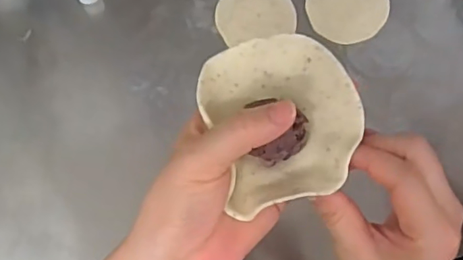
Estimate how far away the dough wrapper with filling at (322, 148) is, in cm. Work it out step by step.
Edges: (261, 37), (305, 198)
Real size ≈ 9.1 cm
Size in the image = √((305 - 261)² + (198 - 37)²) = 167 px
Focal length ≈ 520 px
Depth = focal length · real size / size in the image = 520 · 9.1 / 167 = 28.3 cm
